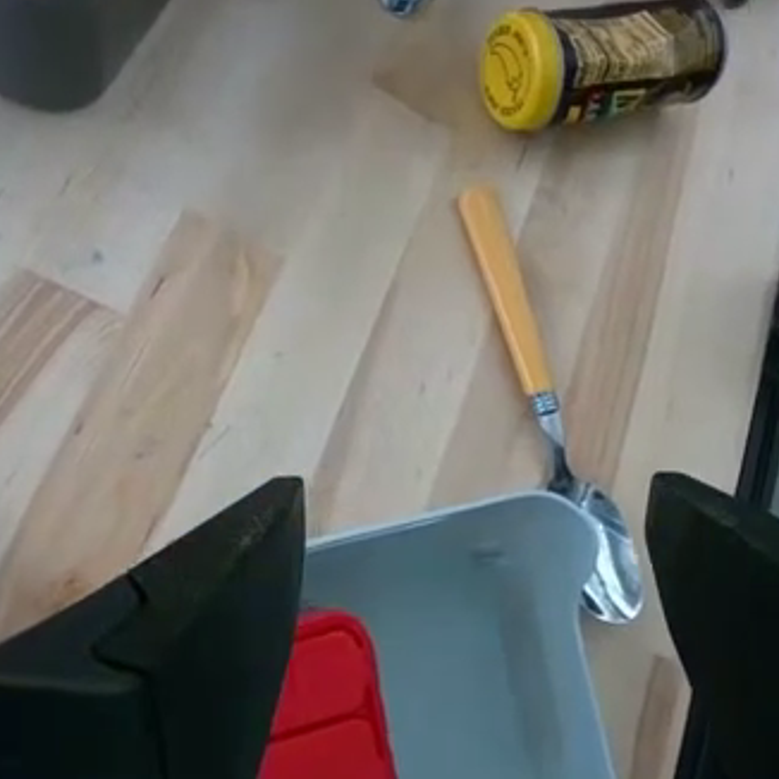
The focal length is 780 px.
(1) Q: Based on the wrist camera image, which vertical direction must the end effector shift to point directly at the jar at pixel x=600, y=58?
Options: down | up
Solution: up
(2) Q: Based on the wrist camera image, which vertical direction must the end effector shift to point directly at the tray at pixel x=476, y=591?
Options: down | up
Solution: down
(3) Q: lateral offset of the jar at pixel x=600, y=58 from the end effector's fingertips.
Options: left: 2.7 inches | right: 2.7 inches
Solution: right: 2.7 inches
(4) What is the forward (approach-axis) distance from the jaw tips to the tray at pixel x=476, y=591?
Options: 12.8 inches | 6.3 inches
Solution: 6.3 inches
